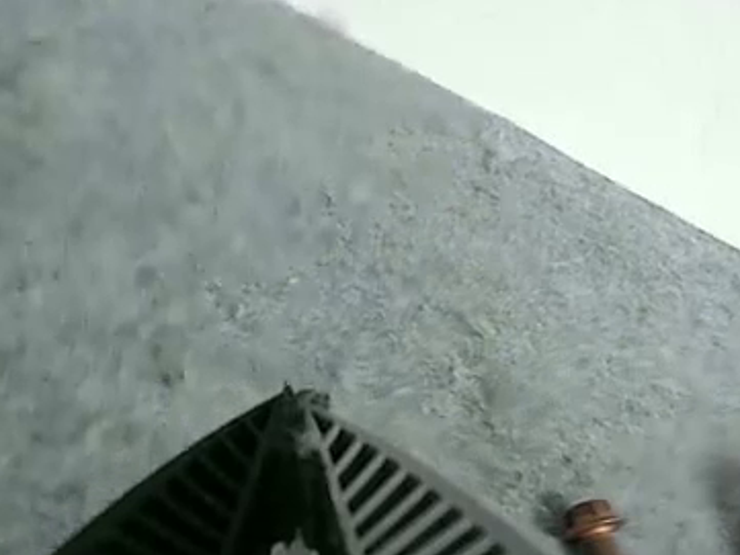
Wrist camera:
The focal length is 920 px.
Input: At what distance from the camera does pixel (673,457) appear? (in meters) Format: JSON
Output: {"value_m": 0.36}
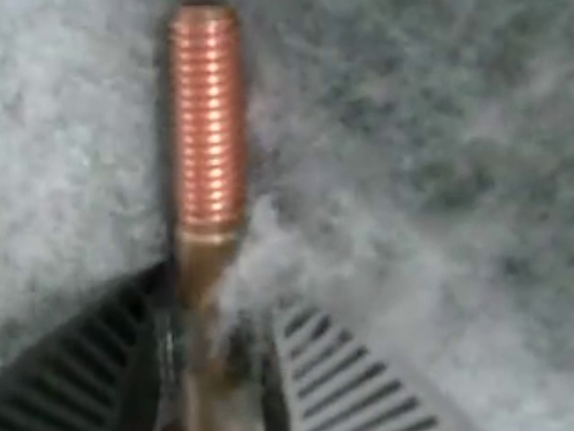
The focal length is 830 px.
Input: At what distance from the camera does pixel (347,307) appear? (in meters) Format: JSON
Output: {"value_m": 0.13}
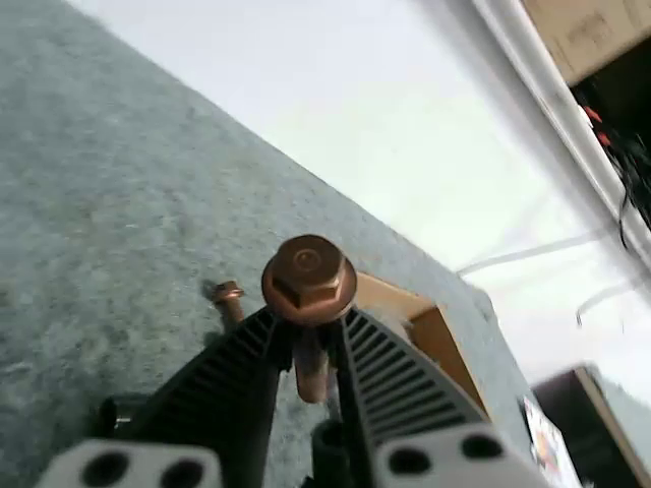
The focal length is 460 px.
Input: At what distance from the camera does pixel (120,375) appear? (in meters) Format: JSON
Output: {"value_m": 0.21}
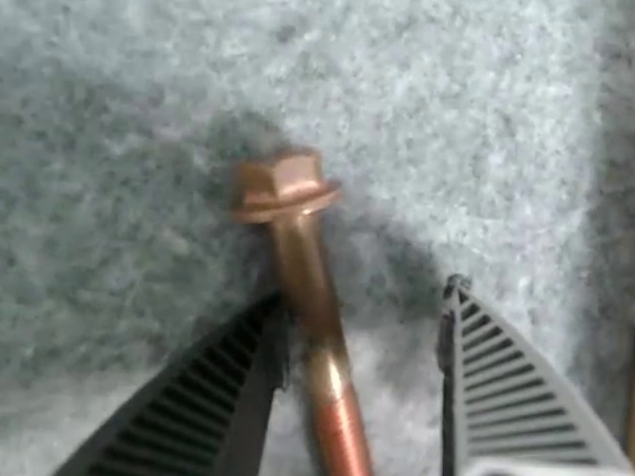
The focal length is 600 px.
Input: At what distance from the camera does pixel (253,272) appear? (in meters) Format: JSON
Output: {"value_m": 0.12}
